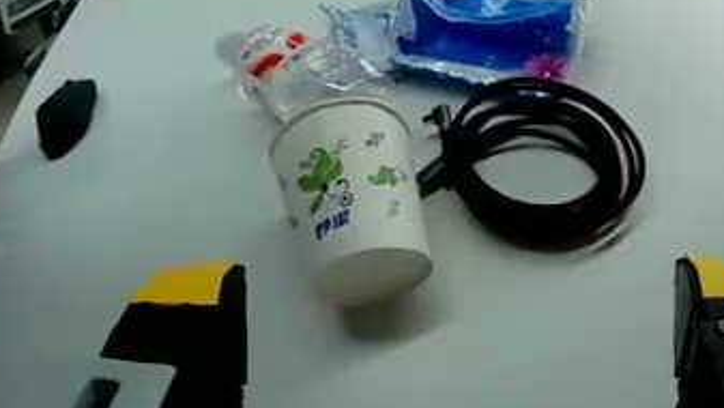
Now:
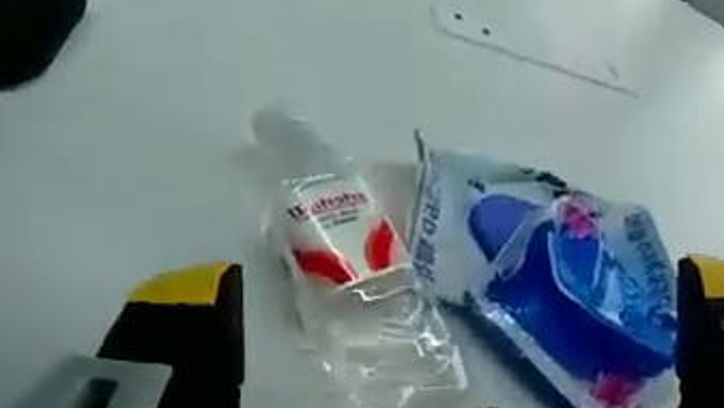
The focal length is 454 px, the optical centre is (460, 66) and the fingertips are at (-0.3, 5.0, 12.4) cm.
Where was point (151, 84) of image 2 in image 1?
[158, 93]
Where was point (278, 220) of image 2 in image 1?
[243, 78]
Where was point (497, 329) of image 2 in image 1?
[421, 68]
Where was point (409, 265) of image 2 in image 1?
[318, 39]
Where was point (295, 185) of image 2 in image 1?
[242, 47]
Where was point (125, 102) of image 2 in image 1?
[146, 109]
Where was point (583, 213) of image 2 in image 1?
out of view
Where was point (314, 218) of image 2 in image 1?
[255, 49]
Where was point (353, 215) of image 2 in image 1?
[277, 35]
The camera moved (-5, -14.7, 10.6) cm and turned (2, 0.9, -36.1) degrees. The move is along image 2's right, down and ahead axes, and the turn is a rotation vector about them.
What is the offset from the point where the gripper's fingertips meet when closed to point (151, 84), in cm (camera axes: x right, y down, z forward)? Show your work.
Same point in image 1: (158, 93)
Lens distortion: too large to triangulate
Estimated depth ≈ 24.0 cm
Right of the camera ≈ -19.7 cm
Down from the camera ≈ 1.2 cm
Offset = (right, down, depth) − fingertips = (-19.7, 1.2, 24.0) − (-0.3, 5.0, 12.4) = (-19.4, -3.8, 11.6) cm
Between the fingers? no
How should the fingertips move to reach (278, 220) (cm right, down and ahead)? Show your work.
Same point in image 1: (243, 78)
Lens distortion: too large to triangulate
Estimated depth ≈ 18.0 cm
Right of the camera ≈ -8.0 cm
Down from the camera ≈ 6.8 cm
Offset = (right, down, depth) − fingertips = (-8.0, 6.8, 18.0) − (-0.3, 5.0, 12.4) = (-7.7, 1.8, 5.6) cm
Between the fingers? no
